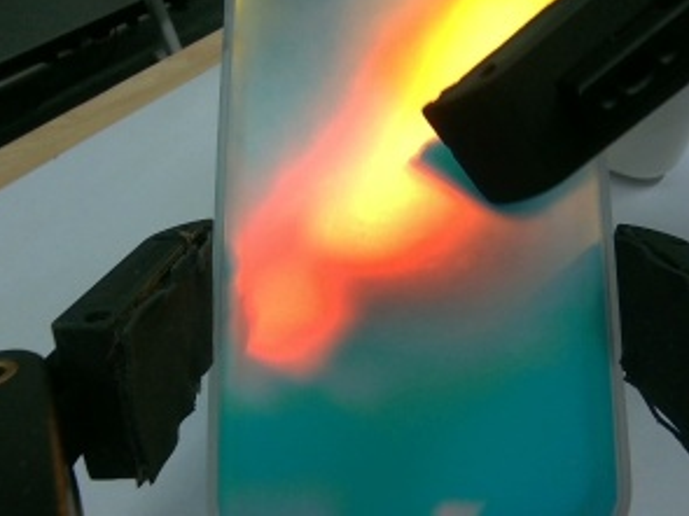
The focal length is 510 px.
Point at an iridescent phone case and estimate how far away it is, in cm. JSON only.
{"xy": [414, 384], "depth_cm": 7.6}
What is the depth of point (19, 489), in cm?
4.7
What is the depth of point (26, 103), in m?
1.745
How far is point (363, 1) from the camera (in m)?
0.087
